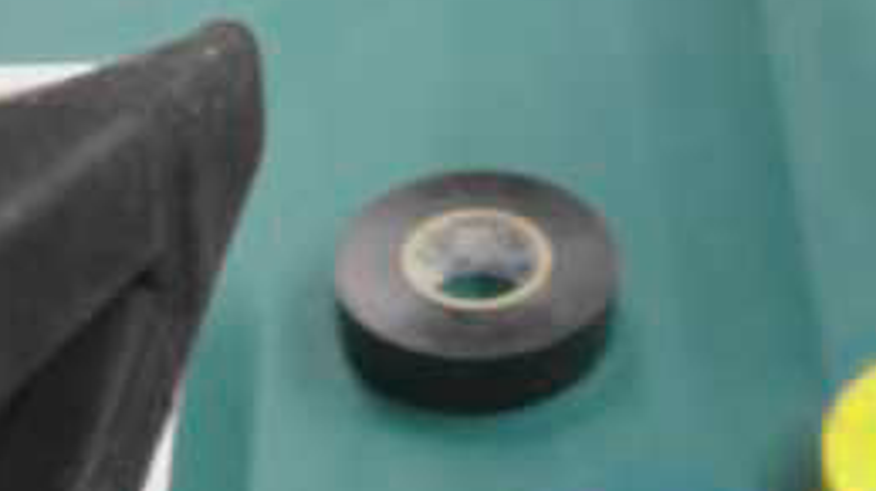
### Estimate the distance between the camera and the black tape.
Roughly 551 mm

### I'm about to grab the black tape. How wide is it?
Roughly 67 mm

